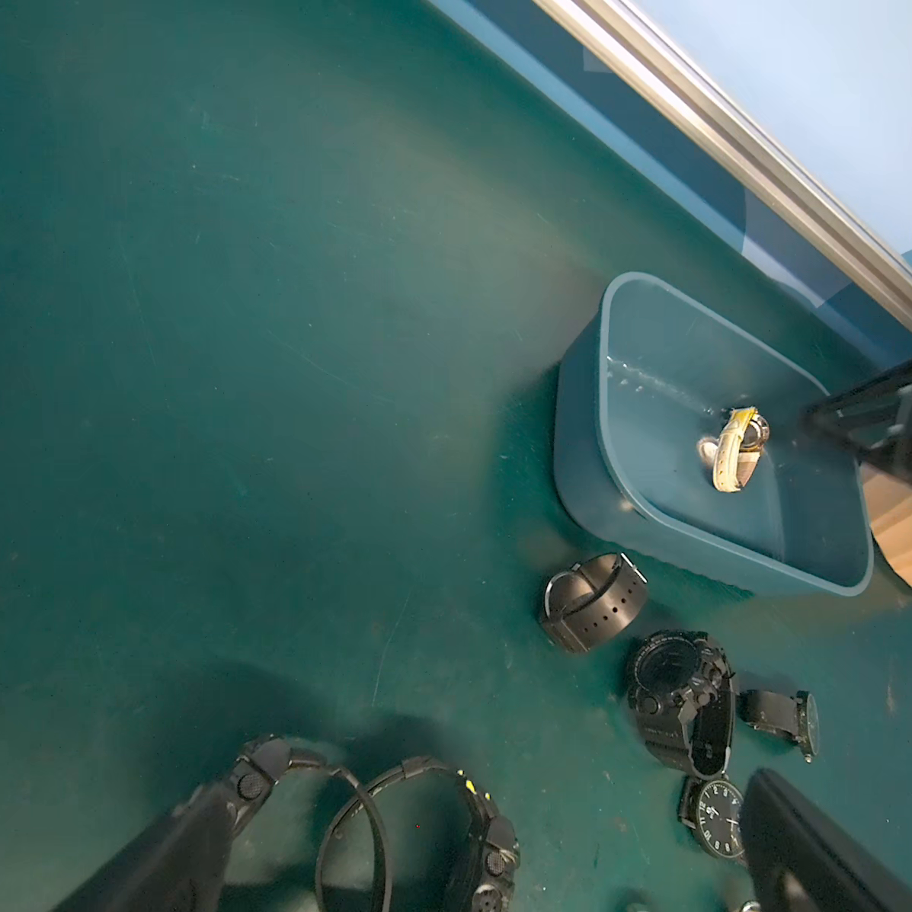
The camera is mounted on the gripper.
### When packing items in order from the camera's right side to its left side, would the gripper be packed after the watch near 736,450?
1: no
2: yes
2

### A vertical line starts at the photo's centre and slides sideways. To reach a side edge without ever crossing the watch near 736,450, which way should it slide, left or right?
1: right
2: left
2

